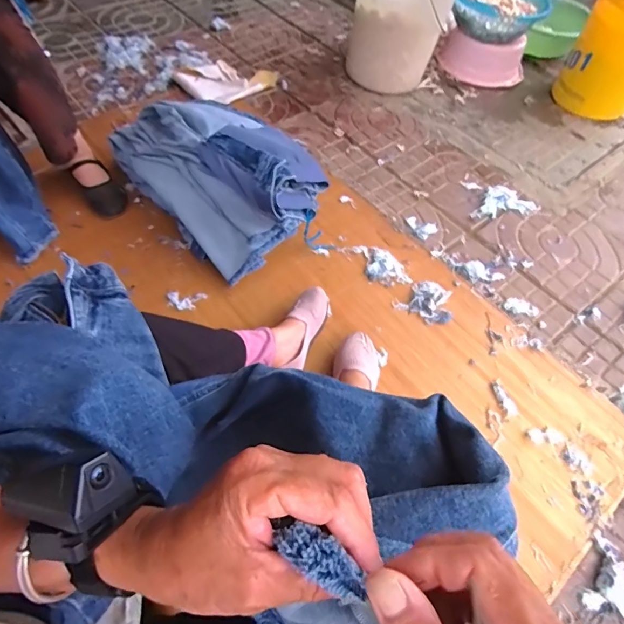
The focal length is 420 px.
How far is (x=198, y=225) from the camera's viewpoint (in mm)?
948

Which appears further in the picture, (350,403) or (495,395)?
(495,395)

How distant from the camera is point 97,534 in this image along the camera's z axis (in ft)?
0.65

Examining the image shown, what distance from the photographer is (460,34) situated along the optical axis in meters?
1.66

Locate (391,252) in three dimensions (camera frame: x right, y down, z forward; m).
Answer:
(0.189, -0.141, 1.029)

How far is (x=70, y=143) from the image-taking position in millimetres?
969

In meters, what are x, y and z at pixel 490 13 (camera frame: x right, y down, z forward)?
(0.616, -1.036, 1.535)

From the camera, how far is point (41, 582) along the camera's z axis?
0.21 m

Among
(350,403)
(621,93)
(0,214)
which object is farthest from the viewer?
(621,93)

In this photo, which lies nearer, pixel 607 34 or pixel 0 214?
pixel 0 214

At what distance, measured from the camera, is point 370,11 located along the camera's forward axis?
55.99 inches

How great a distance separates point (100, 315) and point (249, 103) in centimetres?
124.8

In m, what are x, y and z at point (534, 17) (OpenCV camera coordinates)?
(0.790, -1.050, 1.585)

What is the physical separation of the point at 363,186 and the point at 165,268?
59.2 centimetres

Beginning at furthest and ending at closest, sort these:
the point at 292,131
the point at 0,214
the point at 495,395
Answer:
the point at 292,131
the point at 0,214
the point at 495,395

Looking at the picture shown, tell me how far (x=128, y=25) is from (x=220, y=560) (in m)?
2.50

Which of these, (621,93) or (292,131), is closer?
(292,131)

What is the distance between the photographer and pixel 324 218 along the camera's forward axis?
1085mm

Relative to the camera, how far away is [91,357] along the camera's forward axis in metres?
0.38

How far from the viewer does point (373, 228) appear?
3.555 feet

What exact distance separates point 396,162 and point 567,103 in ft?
2.58

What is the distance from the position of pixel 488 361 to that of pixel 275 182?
56.5 centimetres

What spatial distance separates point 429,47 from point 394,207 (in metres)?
0.73
